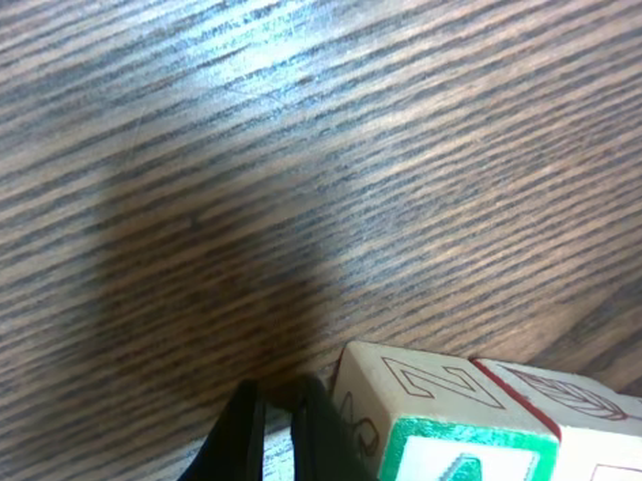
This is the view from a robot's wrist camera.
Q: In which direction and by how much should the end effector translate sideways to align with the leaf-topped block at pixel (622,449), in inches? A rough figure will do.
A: right by 2 inches
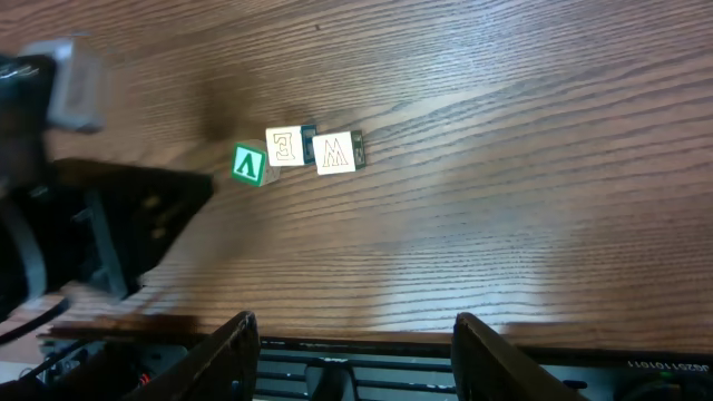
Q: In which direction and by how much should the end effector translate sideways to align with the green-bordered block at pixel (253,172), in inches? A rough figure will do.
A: left by 3 inches
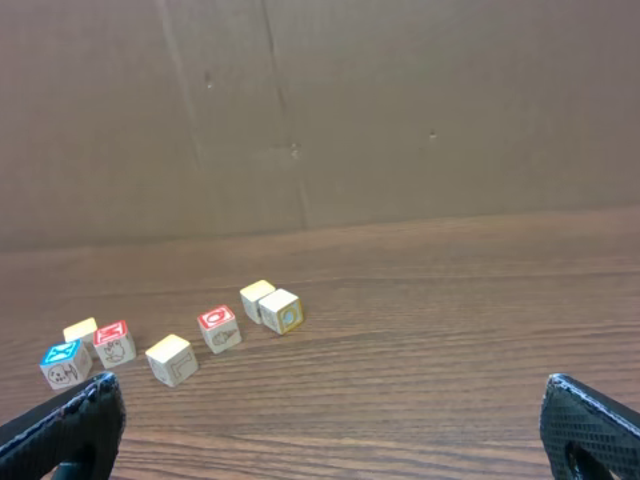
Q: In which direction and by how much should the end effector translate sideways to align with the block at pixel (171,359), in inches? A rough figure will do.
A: left by 5 inches
